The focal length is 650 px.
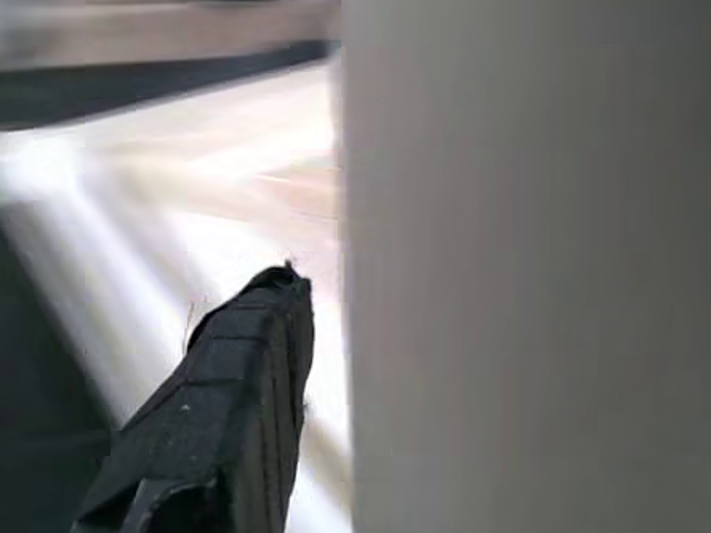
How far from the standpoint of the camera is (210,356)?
76 millimetres

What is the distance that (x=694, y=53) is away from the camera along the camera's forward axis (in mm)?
35

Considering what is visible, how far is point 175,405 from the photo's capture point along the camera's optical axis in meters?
0.070

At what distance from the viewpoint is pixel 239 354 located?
76 mm

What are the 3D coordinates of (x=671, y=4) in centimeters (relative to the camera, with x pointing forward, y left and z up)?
(3.4, -1.8, 1.5)

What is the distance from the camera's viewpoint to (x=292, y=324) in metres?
0.089

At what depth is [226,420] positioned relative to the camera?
67 mm

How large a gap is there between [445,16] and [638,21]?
12 mm

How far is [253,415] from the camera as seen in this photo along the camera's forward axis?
0.069m

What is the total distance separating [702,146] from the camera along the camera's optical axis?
3.7cm

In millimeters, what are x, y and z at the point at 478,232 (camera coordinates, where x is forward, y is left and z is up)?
(46, -9, 2)

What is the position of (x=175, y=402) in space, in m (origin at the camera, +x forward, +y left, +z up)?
(0.070, 0.019, -0.014)

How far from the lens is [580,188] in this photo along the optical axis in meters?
0.041
